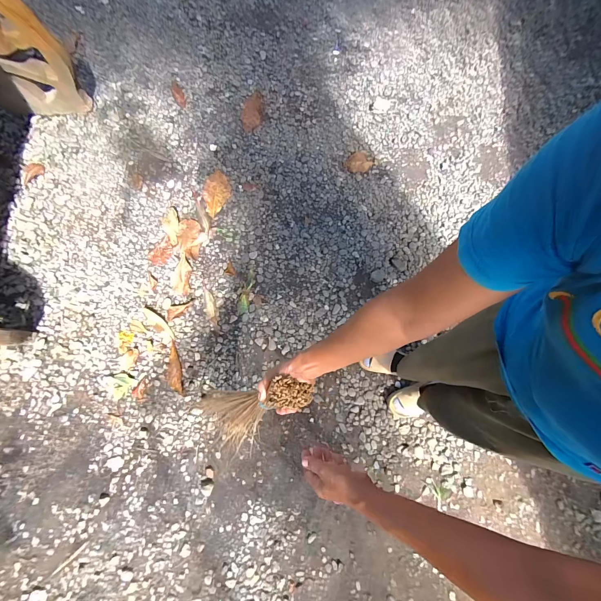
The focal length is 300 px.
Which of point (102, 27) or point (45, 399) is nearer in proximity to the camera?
point (45, 399)

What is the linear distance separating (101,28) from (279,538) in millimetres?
2673

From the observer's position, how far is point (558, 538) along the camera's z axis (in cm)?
111.3

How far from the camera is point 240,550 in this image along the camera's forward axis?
1120 millimetres

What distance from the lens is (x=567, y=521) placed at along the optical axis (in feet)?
3.71

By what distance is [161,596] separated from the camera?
3.584ft

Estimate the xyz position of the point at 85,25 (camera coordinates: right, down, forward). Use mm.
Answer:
(-1197, -1527, 1662)

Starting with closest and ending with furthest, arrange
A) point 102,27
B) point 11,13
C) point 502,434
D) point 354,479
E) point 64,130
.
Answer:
point 354,479
point 502,434
point 11,13
point 64,130
point 102,27

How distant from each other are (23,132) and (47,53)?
0.49 meters

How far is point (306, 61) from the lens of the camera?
5.100 ft

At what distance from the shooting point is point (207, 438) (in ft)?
3.93

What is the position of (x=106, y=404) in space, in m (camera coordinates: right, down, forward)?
(-0.796, 0.427, 1.228)

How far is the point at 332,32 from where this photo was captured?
1569 millimetres

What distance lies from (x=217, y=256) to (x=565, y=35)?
6.890 feet

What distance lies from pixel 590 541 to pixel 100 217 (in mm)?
2411

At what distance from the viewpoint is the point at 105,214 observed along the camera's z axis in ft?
4.61

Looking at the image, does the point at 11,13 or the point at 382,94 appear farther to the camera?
the point at 382,94

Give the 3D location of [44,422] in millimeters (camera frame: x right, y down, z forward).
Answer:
(-1050, 501, 1225)

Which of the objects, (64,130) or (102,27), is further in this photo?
(102,27)

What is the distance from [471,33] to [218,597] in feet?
9.11

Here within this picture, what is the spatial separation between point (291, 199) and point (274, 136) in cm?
35.0

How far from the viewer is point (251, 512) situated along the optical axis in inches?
45.32

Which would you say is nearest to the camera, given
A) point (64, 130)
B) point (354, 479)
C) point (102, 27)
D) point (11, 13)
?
point (354, 479)
